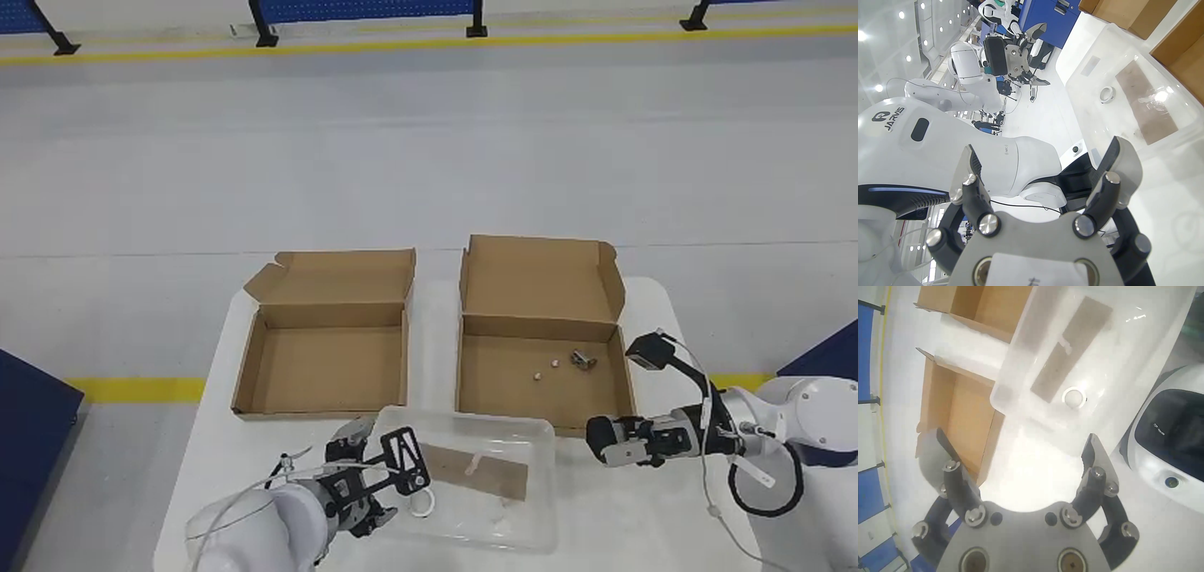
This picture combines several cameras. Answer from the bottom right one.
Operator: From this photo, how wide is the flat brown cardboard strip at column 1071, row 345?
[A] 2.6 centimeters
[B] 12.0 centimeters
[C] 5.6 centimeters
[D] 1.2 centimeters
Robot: [C]
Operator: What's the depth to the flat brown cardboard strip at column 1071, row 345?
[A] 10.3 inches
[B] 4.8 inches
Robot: [A]
